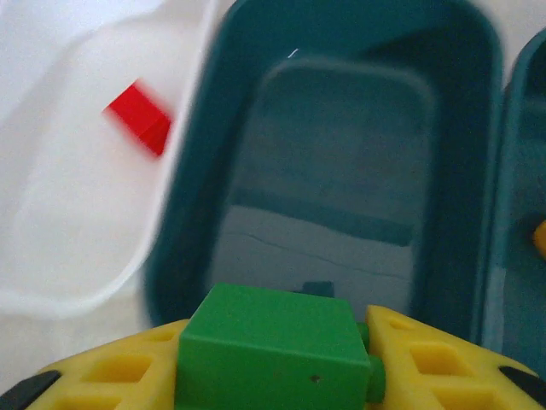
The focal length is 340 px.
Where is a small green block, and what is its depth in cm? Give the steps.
Position in the image: (258, 348)
Opposite edges: (179, 346), (363, 346)
Apparent size = 363 - 179 = 184 px
Physical size ≈ 3.7 cm
Distance from the camera = focal length · physical size / apparent size = 340 · 3.7 / 184 = 6.8 cm
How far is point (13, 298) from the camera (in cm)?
24.5
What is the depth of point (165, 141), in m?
0.246
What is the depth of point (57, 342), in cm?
23.3
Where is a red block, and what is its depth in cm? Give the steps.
Position in the image: (141, 115)
Opposite edges: (131, 133), (158, 106)
Apparent size = √((158 - 131)² + (133 - 106)²) = 38 px
Physical size ≈ 2.7 cm
Distance from the camera = focal length · physical size / apparent size = 340 · 2.7 / 38 = 24.2 cm
